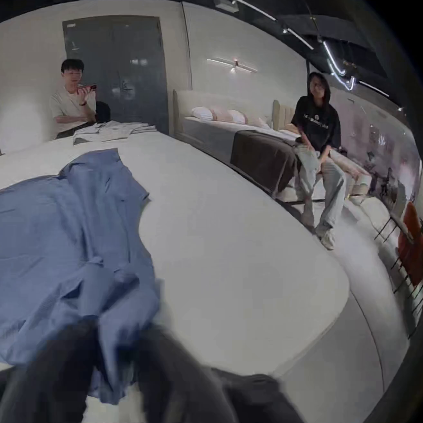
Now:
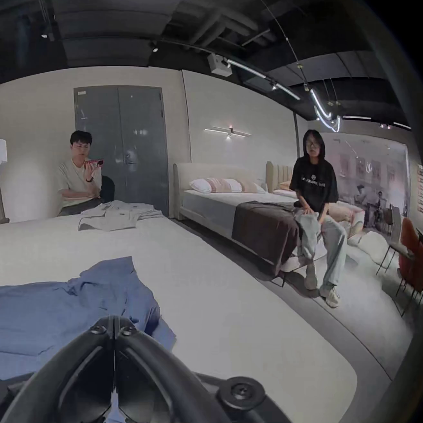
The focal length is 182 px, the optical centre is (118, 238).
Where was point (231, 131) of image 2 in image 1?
[236, 64]
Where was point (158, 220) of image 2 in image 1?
[152, 133]
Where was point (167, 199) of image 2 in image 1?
[167, 127]
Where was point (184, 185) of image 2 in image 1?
[184, 112]
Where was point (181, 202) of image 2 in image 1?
[181, 128]
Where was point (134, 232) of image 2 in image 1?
[127, 141]
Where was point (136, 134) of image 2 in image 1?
[133, 63]
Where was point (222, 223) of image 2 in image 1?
[221, 148]
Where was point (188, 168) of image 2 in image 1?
[188, 96]
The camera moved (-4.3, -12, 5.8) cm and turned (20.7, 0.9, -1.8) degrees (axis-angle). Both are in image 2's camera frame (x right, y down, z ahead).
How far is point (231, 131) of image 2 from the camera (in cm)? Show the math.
Same point in image 1: (236, 64)
Lens distortion: too large to triangulate
Depth ≈ 268.2 cm
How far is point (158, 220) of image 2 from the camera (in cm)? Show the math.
Same point in image 1: (152, 133)
Lens distortion: too large to triangulate
Depth ≈ 99.6 cm
